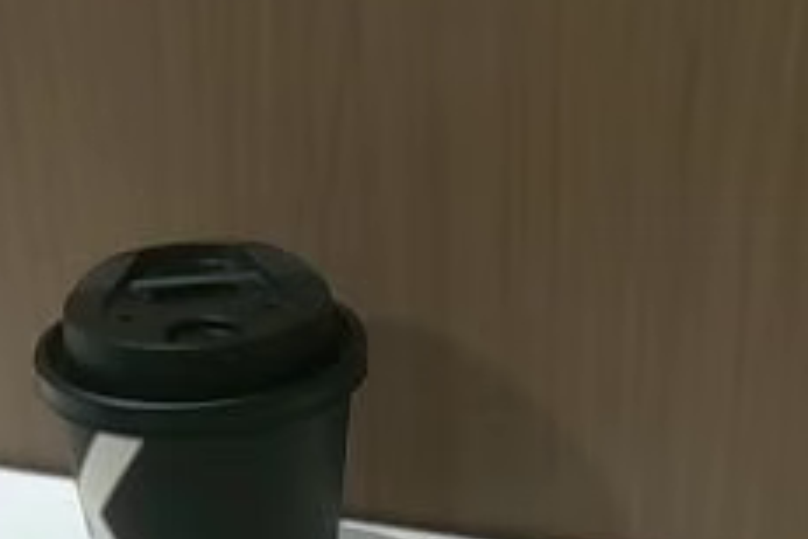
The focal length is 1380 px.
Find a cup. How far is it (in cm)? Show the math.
Location: (201, 369)
Opposite edges: (75, 463), (344, 463)
Size in the image = 344 - 75 = 269 px
True size ≈ 7.1 cm
Depth = focal length × true size / size in the image = 1380 × 7.1 / 269 = 36.4 cm
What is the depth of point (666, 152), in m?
0.39
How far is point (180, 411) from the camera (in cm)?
33.2
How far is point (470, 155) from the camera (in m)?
0.41
